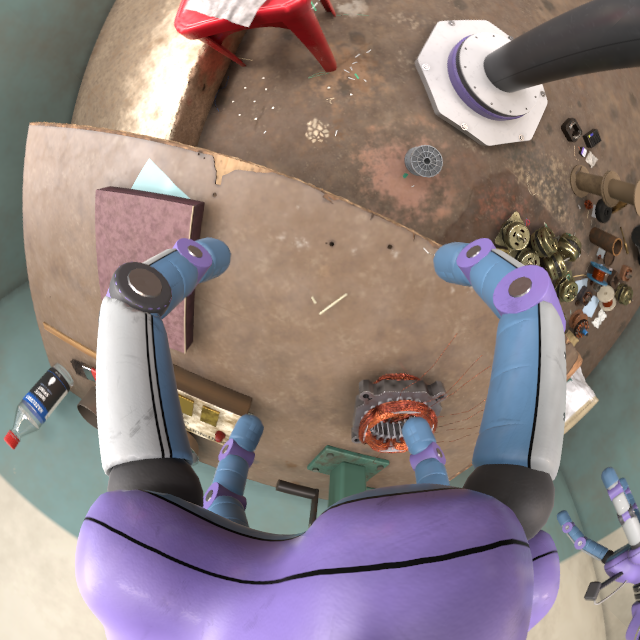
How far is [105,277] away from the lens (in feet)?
0.953

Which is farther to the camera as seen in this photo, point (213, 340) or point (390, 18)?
point (390, 18)

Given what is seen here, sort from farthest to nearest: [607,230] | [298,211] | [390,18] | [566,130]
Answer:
[607,230], [566,130], [390,18], [298,211]

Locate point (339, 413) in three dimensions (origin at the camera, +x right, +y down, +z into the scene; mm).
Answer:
(31, 149, 421)

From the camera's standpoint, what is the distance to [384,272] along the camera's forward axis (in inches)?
11.58

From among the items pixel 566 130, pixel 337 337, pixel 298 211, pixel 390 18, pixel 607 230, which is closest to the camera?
pixel 298 211

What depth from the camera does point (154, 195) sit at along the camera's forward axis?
24.6cm

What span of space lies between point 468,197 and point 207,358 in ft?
3.275

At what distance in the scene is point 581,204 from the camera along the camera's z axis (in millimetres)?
758

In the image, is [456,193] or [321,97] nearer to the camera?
[321,97]

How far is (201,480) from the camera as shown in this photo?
0.570 m

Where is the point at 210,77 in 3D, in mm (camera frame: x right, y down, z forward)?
(-363, -804, 612)

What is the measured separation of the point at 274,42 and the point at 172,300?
3.577 ft

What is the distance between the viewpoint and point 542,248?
2.658ft

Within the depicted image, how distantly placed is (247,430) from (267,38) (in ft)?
3.762

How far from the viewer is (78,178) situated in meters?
0.241

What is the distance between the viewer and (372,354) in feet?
1.162

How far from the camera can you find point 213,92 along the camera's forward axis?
689 millimetres

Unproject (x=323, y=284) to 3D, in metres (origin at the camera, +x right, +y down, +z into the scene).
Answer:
(0.004, -0.040, 0.308)

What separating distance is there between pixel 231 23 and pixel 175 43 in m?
0.346

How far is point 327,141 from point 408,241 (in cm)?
74.9

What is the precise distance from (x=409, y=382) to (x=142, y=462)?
33.7cm

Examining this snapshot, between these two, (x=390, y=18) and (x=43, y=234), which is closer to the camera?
(x=43, y=234)
